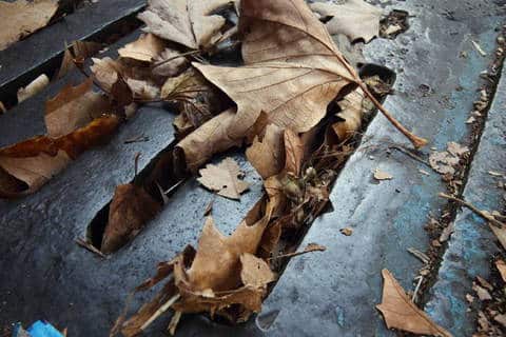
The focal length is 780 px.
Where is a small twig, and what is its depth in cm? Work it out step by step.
Pixel: (297, 253)
Opposite edges: (267, 259), (325, 248)
Span in pixels = √((325 - 267)² + (259 - 248)²) = 59 px
True span ≈ 3.7 cm
Depth = focal length · true span / span in pixels = 780 · 3.7 / 59 = 48.9 cm
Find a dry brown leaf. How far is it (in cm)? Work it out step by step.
Pixel: (222, 256)
Opposite edges: (193, 289), (260, 219)
Span in pixels = √((260 - 193)² + (289 - 219)²) = 97 px
True span ≈ 5.7 cm
Depth = focal length · true span / span in pixels = 780 · 5.7 / 97 = 45.8 cm
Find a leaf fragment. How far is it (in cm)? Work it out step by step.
Pixel: (128, 216)
Opposite edges: (104, 253), (143, 189)
Span in pixels = √((143 - 104)² + (253 - 189)²) = 75 px
True span ≈ 4.9 cm
Depth = focal length · true span / span in pixels = 780 · 4.9 / 75 = 51.0 cm
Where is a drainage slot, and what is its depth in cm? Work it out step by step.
Pixel: (135, 203)
Opposite edges: (93, 248), (173, 144)
Span in pixels = √((173 - 93)² + (248 - 144)²) = 131 px
True span ≈ 8.7 cm
Depth = focal length · true span / span in pixels = 780 · 8.7 / 131 = 51.8 cm
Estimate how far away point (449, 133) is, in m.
0.568
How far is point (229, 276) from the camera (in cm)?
46.3
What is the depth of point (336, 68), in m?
0.562
